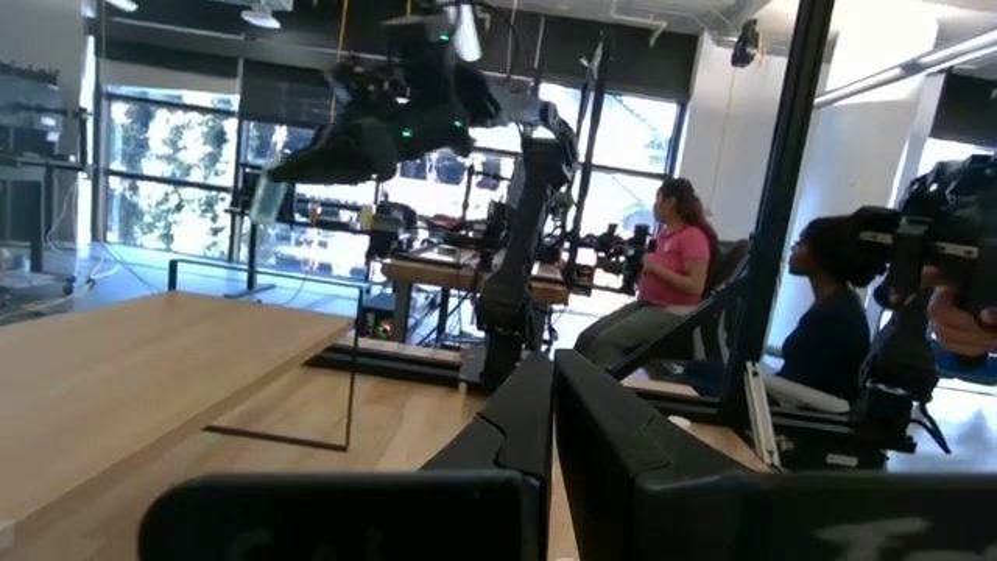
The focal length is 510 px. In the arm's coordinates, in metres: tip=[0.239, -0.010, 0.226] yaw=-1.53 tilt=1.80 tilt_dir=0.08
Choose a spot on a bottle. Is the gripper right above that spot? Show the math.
Bottle: at (268, 198)
Going straight down, the gripper lands: below the image
Error right in the image ≈ -0.238 m
Error up in the image ≈ 0.371 m
Image right, in the arm's axes = (cos(yaw), sin(yaw)) = (cos(-1.53), sin(-1.53)) = (0.041, -0.999)
Image up, in the arm's axes = (-sin(yaw), cos(yaw)) = (0.999, 0.041)
Move = error right × image right + error up × image up = -0.238 × (0.041, -0.999) + 0.371 × (0.999, 0.041) = (0.361, 0.253) m
Goal = tip + move = (0.239, -0.010) + (0.361, 0.253) = (0.600, 0.243) m
Distance to move = √(0.361² + 0.253²) = 0.441 m
Lined up (within 0.02 m)? 0.441 ≥ 0.02, so no
